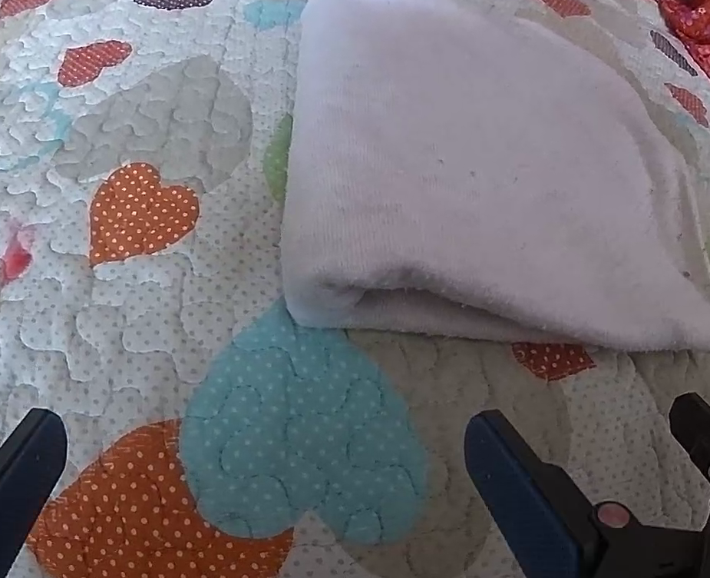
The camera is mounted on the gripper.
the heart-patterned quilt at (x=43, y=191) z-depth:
0.20 m
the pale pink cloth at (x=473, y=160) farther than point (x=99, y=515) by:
0.06 m
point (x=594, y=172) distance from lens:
0.21 m
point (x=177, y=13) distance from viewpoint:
0.32 m
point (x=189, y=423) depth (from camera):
0.15 m
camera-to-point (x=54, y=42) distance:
0.28 m
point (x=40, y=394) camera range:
0.15 m
